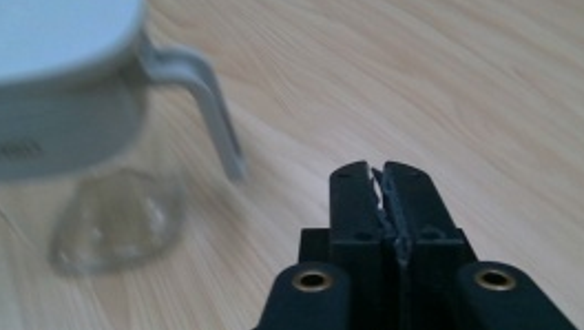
sensor-to-pixel column 321, row 23 distance: 40 centimeters.
can see the pale handle: Yes.
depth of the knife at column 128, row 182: Knife not visible.
pixel column 507, row 116 z distance from camera: 30 centimeters.
